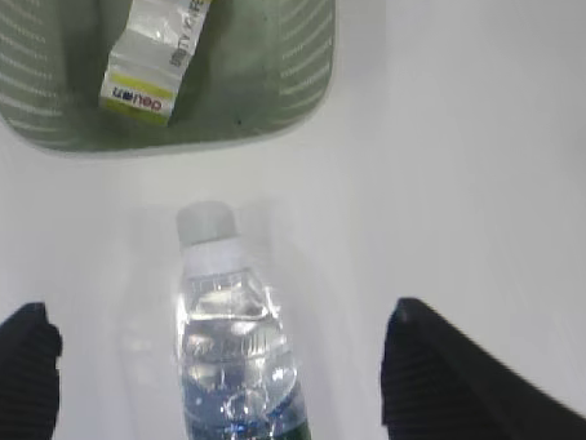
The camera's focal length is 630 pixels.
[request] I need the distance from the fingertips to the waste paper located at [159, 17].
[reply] About 0.243 m
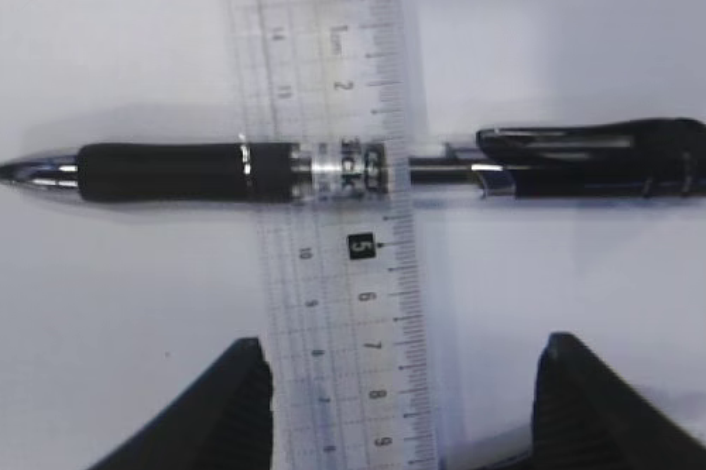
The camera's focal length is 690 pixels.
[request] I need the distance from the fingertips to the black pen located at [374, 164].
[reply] About 0.035 m
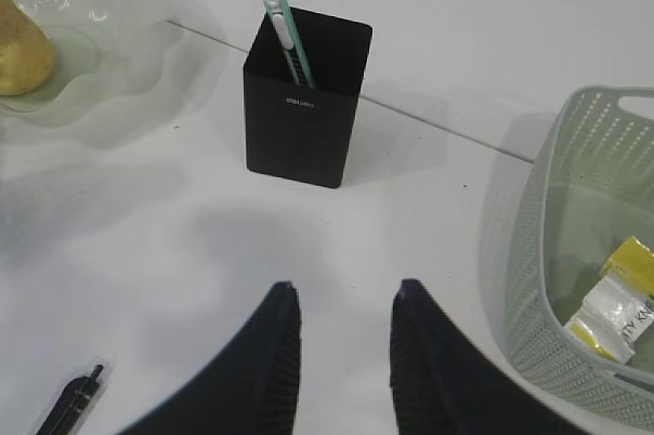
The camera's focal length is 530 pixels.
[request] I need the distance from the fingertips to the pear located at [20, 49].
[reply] About 0.386 m
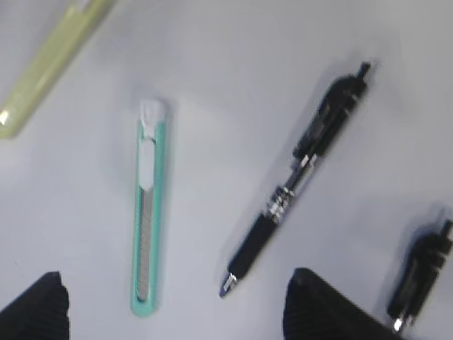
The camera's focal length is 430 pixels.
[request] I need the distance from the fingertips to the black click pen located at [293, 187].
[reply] About 0.135 m
